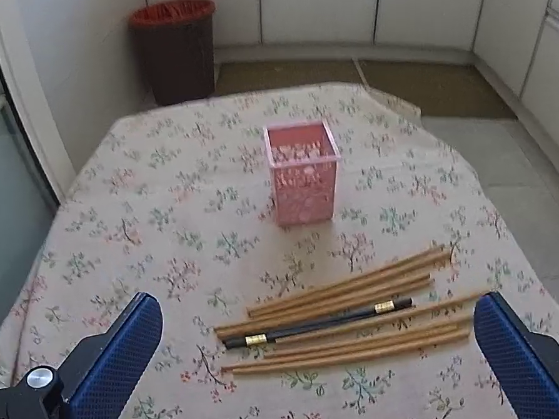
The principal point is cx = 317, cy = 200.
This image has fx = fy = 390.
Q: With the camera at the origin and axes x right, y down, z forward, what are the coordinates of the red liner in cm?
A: (-47.0, -59.0, 109.6)
